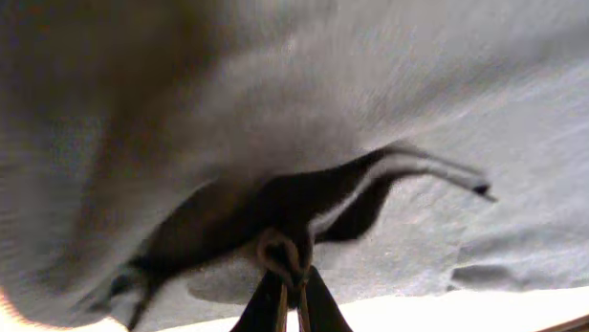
Q1. How far away from the viewer does pixel 65,143 sit? Tell me briefly.
A1. Close to 10.0 cm.

Q2. Is the separation between pixel 93,177 and the camera under 30 cm? (yes/no)
A2. yes

Q3. I want to know how far pixel 493,308 is from the camera. Tell me briefly.
A3. 27.1 cm.

Q4. please estimate depth for pixel 398,102
Tell me briefly.
A4. Depth: 11.9 cm.

Q5. Estimate, in the real 3D scene, the distance from pixel 93,177 to pixel 149,315. Tell me briefly.
A5. That's roughly 8.4 cm.

